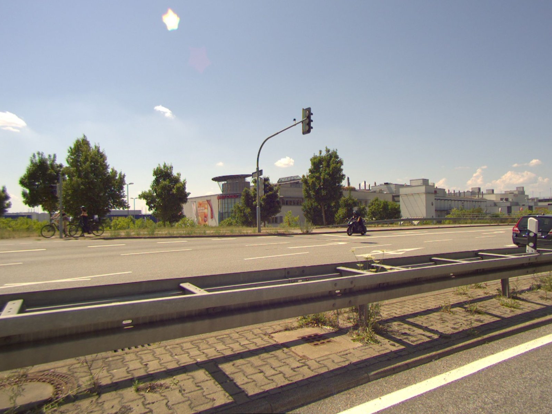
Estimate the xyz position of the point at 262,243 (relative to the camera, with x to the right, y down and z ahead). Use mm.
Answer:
(-585, 1495, 14601)

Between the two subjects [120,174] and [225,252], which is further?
[120,174]

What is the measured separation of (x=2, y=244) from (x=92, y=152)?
18.5 meters

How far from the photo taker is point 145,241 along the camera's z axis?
14.8 metres

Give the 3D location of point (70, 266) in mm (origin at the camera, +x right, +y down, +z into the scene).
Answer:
(-5085, 1421, 8218)

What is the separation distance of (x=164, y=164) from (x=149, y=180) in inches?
96.3

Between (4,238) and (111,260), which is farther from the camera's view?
(4,238)

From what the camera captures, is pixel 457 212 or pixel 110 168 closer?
pixel 110 168

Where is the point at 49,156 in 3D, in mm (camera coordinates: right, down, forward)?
(-23725, -5113, 34773)

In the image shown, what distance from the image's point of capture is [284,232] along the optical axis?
2122 cm

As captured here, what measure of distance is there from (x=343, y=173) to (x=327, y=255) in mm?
25366

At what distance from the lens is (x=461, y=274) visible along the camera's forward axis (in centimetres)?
455

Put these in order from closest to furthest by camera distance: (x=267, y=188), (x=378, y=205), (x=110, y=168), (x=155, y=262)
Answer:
1. (x=155, y=262)
2. (x=110, y=168)
3. (x=267, y=188)
4. (x=378, y=205)

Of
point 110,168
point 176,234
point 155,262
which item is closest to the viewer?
point 155,262

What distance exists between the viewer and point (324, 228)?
24712mm

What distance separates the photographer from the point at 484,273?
16.0 feet

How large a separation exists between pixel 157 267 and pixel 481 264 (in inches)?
267

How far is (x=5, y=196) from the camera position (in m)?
43.2

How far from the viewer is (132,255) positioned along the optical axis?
10332 millimetres

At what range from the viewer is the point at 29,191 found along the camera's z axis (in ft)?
112

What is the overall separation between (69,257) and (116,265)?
2.27 m

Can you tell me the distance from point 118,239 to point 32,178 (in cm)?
2614

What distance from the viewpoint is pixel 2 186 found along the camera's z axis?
43292mm
